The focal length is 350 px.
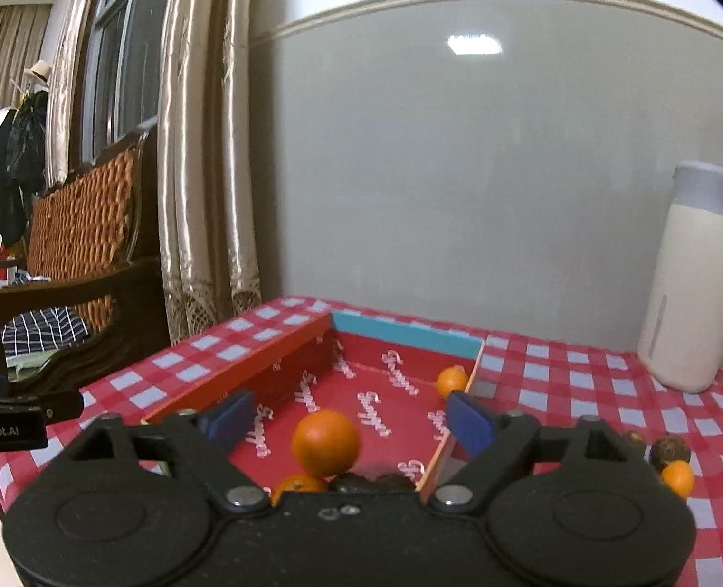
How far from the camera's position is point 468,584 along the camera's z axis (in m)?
0.03

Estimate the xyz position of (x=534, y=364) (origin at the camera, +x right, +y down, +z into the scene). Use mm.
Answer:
(204, 82, 376)

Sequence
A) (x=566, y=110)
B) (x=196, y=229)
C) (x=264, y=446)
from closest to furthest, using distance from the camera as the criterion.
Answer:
(x=264, y=446)
(x=566, y=110)
(x=196, y=229)

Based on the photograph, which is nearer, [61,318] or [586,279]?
[586,279]

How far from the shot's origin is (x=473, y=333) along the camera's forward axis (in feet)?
1.53

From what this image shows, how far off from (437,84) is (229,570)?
578 mm

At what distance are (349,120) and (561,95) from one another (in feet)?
1.13

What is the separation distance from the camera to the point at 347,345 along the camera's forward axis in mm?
378

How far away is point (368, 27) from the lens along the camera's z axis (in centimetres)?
48.4

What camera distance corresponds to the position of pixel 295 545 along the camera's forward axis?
0.141 feet

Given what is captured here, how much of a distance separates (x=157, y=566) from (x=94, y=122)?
211.5 cm

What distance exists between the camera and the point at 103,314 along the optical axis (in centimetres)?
68.9

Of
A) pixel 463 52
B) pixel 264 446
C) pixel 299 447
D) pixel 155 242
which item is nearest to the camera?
pixel 299 447

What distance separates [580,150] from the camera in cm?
39.6

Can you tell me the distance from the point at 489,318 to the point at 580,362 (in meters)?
0.18

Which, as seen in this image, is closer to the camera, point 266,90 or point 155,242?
point 266,90

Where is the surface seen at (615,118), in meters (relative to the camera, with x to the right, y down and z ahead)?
(0.355, -0.250, 0.354)

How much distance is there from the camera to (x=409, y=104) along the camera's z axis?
0.50m

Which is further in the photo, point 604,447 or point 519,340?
point 519,340

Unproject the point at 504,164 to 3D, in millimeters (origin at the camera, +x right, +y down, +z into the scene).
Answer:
(205, -186, 456)

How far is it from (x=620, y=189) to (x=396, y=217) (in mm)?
353

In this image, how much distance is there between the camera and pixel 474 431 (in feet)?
0.35

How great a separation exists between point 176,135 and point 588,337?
2.522 feet
